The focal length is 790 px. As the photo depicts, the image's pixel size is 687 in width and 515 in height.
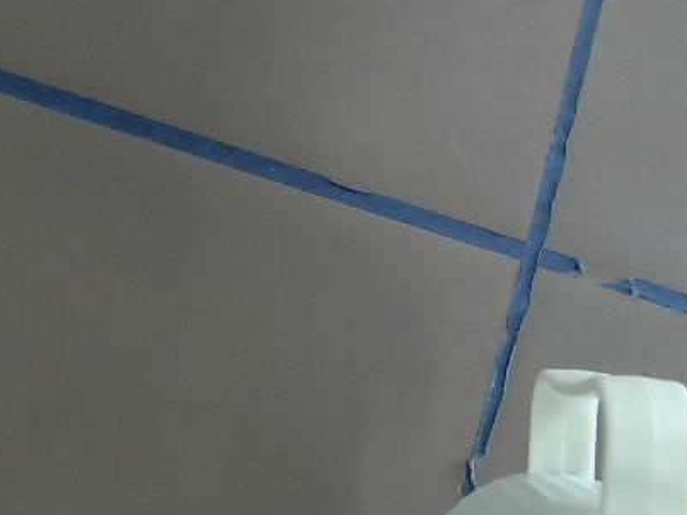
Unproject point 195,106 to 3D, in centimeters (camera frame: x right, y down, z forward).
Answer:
(-6.7, -6.8, 37.1)

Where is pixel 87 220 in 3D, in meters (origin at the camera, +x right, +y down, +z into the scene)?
(-0.112, -0.016, 0.358)

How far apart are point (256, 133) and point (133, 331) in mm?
106

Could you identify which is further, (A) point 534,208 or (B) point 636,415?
(A) point 534,208

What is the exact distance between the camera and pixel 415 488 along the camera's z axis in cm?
37.3

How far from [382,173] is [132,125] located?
4.58 inches

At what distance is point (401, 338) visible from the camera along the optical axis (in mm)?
379

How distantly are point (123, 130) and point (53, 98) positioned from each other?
0.032 meters

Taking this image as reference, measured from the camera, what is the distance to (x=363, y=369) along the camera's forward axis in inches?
14.73

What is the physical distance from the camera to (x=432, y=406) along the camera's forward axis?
1.242ft

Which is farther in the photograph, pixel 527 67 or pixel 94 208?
pixel 527 67

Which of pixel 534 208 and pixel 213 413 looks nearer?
pixel 213 413

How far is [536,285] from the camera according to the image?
394 mm

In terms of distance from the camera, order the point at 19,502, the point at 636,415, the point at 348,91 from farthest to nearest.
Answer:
1. the point at 348,91
2. the point at 19,502
3. the point at 636,415

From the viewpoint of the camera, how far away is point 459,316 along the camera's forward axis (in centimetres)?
38.5

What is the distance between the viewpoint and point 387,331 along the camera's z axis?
0.378m

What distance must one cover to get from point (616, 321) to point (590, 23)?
154 mm

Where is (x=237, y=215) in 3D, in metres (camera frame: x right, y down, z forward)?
(-0.048, -0.019, 0.370)

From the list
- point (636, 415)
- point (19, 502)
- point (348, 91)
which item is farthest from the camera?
point (348, 91)

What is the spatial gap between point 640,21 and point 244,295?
0.822ft

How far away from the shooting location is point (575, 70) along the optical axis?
40.7 centimetres

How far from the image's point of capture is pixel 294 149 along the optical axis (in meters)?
0.377

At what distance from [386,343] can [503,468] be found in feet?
0.281
